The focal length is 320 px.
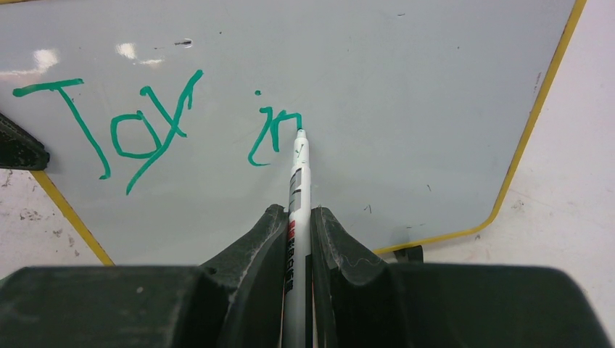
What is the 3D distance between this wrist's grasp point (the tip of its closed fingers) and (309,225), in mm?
20

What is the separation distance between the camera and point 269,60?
151mm

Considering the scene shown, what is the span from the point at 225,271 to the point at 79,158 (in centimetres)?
14.2

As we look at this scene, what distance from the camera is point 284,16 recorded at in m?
0.141

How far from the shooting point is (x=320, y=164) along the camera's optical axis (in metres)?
0.195

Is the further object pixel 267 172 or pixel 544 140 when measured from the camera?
pixel 544 140

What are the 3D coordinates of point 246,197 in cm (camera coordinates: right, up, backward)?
(-3.7, -1.5, -19.8)

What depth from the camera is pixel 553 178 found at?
31.1 centimetres

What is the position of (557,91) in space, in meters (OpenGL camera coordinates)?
(0.293, 0.095, -0.360)

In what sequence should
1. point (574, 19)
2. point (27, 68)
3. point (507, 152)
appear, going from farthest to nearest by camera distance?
point (507, 152) > point (574, 19) > point (27, 68)

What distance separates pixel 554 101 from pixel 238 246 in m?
0.415

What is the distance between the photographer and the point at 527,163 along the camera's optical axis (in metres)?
0.319

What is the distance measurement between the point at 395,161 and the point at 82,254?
11.00 inches

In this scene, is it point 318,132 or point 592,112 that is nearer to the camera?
point 318,132

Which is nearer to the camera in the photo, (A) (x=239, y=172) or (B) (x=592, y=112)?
(A) (x=239, y=172)

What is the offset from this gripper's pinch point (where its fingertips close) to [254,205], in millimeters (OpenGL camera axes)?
(-29, -2, -54)

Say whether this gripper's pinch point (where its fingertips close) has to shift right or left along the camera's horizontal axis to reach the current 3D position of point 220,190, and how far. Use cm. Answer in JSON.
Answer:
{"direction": "left", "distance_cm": 4.8}

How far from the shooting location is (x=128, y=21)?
5.23 inches

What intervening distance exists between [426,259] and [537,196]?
0.133m

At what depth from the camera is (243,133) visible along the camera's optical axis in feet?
0.565

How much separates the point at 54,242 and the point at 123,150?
0.188 metres

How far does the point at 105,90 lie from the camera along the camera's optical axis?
148 millimetres

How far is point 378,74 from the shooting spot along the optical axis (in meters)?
0.163

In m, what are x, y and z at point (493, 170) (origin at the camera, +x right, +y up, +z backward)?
(0.134, 0.003, -0.223)

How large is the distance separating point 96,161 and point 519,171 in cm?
36.1

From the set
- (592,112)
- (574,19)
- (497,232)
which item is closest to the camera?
(574,19)

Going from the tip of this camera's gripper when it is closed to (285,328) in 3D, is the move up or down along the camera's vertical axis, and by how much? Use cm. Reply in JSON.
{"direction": "down", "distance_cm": 3.0}
